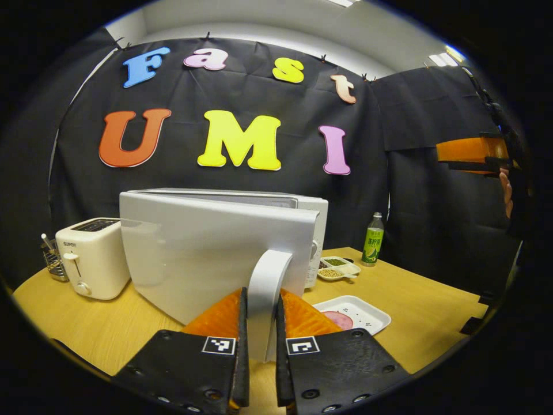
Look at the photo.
Prompt: Which one is more in the foreground, the spot at x=242, y=226 or the spot at x=209, y=313?
Response: The spot at x=209, y=313.

Prompt: How far is the spot at x=383, y=206 located from the spot at x=209, y=313?
Response: About 42.1 inches.

Prompt: Is the spot at x=383, y=206 at less than 60 inches from the camera?
Response: Yes.

